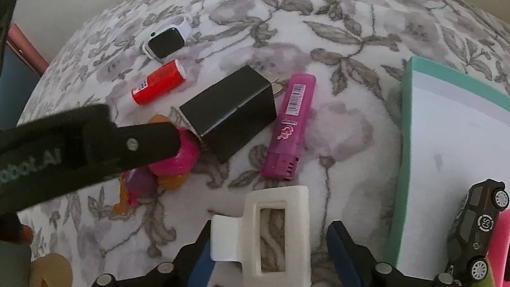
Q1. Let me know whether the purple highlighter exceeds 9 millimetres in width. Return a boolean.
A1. True

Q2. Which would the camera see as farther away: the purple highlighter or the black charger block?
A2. purple highlighter

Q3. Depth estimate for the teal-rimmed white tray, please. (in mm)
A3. 105

